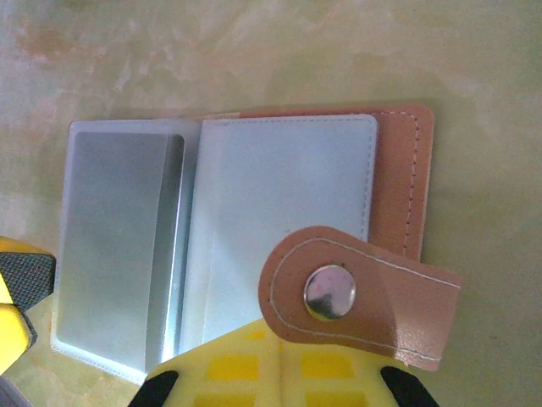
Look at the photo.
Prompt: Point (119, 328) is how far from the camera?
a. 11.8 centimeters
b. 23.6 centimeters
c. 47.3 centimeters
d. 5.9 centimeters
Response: a.

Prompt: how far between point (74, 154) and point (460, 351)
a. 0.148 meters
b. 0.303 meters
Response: a.

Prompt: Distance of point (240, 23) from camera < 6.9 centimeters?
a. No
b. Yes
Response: a.

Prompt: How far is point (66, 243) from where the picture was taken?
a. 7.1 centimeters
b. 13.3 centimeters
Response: b.

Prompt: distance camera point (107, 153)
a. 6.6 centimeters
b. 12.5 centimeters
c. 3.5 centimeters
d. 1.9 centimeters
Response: b.

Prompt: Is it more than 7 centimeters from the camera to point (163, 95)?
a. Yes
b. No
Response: a.

